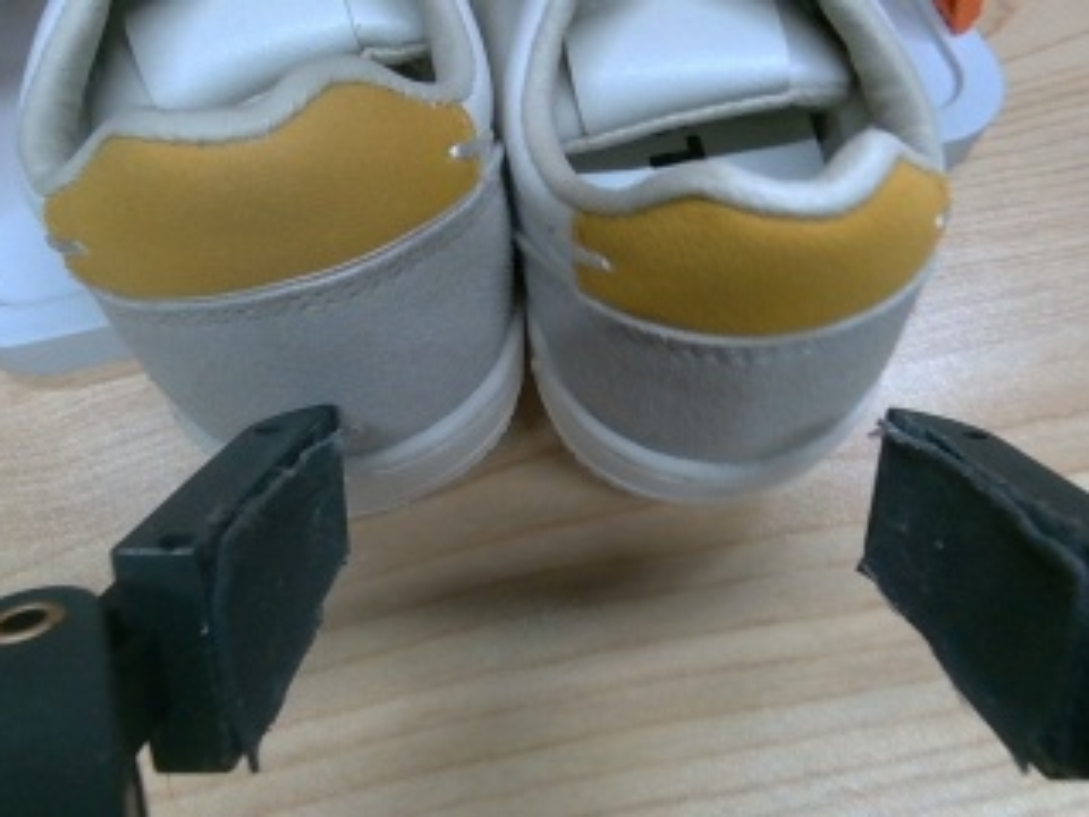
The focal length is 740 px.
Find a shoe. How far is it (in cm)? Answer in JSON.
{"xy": [719, 134], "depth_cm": 9.1}
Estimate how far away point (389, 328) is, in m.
0.082
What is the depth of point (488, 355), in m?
0.096
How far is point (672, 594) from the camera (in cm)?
13.9
